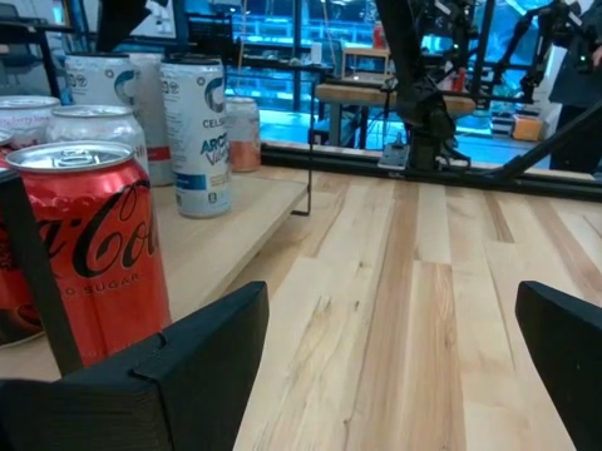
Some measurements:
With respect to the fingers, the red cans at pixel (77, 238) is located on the left.
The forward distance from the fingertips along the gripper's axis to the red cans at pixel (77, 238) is 8.1 cm.
